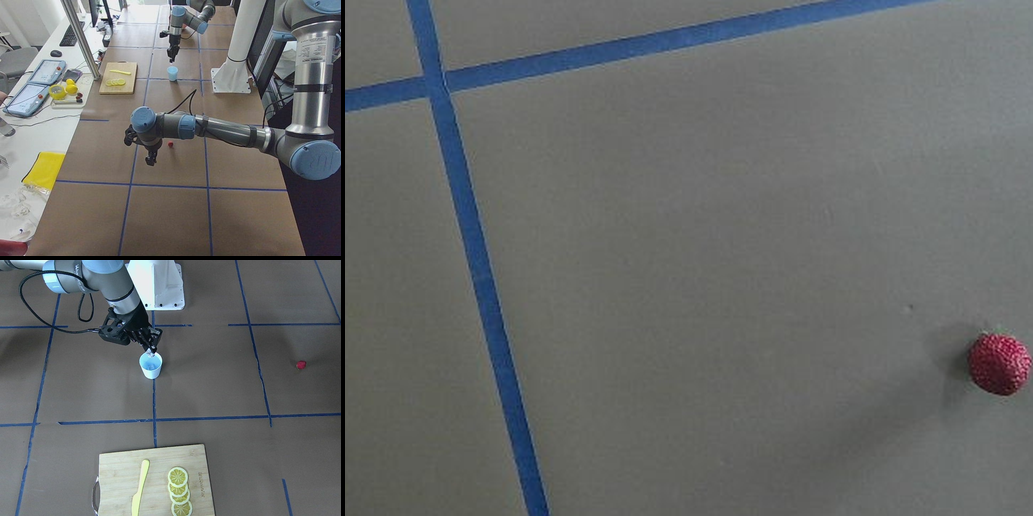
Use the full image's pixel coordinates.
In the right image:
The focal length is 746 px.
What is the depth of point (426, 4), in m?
0.346
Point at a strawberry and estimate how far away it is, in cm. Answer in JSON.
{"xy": [999, 364], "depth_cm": 36.6}
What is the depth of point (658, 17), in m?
0.362
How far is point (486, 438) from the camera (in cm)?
35.5
